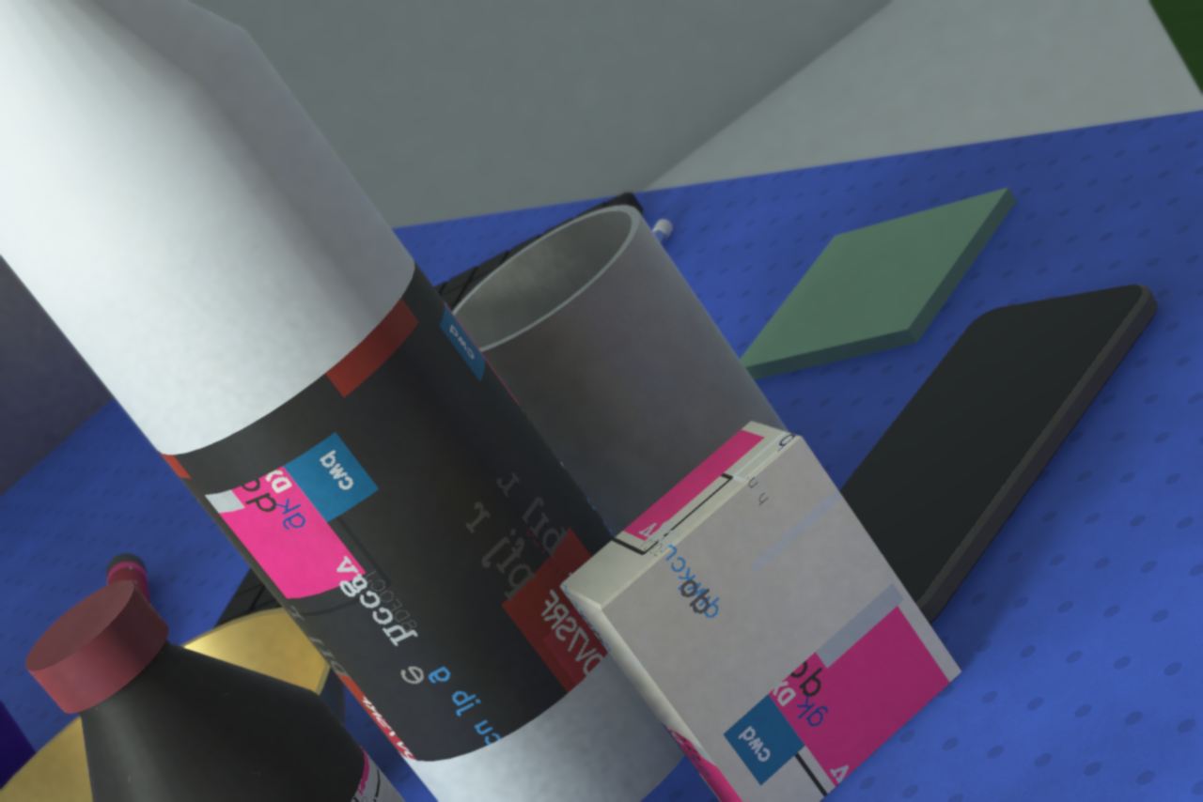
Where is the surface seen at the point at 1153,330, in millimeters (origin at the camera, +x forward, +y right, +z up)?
(734, 168, 22)

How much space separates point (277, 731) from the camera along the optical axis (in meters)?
0.545

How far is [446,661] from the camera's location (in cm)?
65.9

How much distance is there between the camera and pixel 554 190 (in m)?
3.531

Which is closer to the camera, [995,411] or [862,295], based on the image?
[995,411]

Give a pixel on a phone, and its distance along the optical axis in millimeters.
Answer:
(988,432), 723 millimeters

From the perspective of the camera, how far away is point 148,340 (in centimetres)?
62.3

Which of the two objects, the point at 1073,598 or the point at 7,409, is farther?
the point at 7,409

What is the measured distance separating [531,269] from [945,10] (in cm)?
273.0

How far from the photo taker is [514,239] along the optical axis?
3.973ft

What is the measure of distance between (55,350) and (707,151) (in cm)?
221.3

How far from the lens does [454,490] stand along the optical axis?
2.127ft

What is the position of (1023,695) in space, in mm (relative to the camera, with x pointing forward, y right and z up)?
(613, 107, -75)

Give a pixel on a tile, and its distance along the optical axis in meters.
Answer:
[877,286], 0.870 meters

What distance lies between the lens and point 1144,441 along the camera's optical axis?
0.682 meters

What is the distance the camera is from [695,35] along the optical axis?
3542 mm

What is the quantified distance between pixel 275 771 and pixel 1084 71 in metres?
2.520

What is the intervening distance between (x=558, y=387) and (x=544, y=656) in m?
0.105

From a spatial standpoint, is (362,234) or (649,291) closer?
(362,234)
